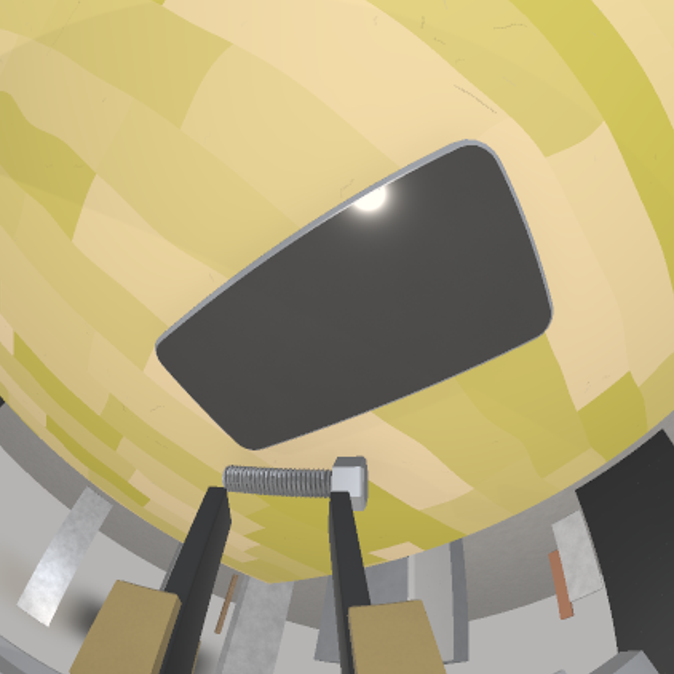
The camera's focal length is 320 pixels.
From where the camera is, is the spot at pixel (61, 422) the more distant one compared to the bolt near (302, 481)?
Yes.
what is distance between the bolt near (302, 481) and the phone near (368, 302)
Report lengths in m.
0.097m.
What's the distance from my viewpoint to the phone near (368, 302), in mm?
105mm.
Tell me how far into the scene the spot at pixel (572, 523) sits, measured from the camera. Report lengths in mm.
1222mm.
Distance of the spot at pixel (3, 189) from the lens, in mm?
94mm.
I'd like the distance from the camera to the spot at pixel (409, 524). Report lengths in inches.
7.4in.
